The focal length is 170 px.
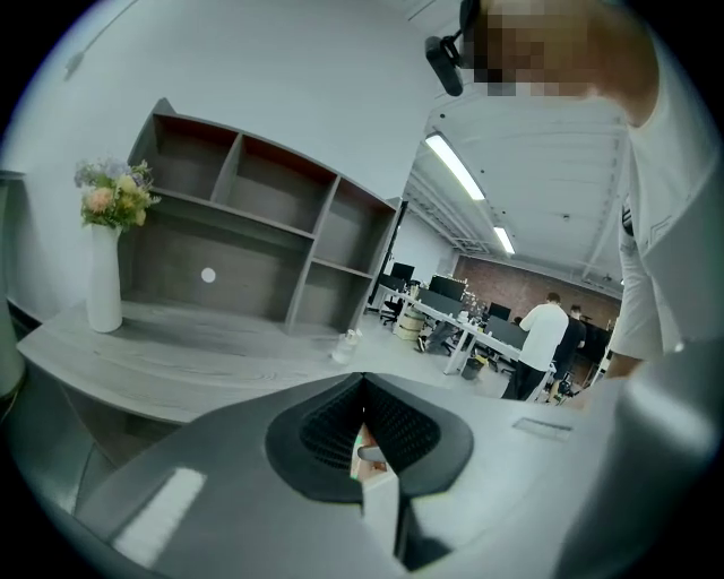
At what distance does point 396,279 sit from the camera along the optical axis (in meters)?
3.282

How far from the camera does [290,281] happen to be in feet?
1.959

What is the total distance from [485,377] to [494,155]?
3.118 meters

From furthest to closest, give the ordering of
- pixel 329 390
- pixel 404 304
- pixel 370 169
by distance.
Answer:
pixel 404 304 > pixel 370 169 > pixel 329 390

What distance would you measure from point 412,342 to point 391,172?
2.807 metres

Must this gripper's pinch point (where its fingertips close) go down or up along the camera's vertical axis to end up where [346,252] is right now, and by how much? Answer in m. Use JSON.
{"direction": "up", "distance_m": 0.201}

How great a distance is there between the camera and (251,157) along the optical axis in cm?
40.4

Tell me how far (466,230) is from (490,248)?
1.024m

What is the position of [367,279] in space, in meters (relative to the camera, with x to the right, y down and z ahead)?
(0.027, -0.036, 0.656)

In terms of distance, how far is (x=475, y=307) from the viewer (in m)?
2.163

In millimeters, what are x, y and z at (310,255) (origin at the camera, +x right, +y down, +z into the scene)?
(-147, -102, 491)

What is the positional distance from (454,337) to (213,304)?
3862mm

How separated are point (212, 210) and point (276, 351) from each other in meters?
0.457

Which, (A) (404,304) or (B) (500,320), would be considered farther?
(A) (404,304)

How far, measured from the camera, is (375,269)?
638 mm

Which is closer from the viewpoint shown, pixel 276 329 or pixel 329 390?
pixel 329 390

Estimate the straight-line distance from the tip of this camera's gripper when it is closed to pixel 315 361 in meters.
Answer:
0.396

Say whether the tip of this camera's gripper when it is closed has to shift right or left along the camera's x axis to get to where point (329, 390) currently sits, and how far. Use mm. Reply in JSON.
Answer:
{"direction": "left", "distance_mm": 24}

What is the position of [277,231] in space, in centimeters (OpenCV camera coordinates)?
(-27.5, -19.4, 52.1)

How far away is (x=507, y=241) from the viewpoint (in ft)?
8.606

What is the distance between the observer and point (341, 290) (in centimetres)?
71.5

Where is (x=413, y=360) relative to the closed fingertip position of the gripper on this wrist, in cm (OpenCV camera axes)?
(74.0, 94.5, 212.6)

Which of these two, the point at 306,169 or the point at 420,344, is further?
the point at 420,344

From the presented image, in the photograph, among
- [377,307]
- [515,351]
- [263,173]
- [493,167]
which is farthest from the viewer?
[377,307]

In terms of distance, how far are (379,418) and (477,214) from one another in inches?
153.15

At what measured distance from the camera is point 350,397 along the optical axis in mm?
88

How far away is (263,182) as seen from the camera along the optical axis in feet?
1.488
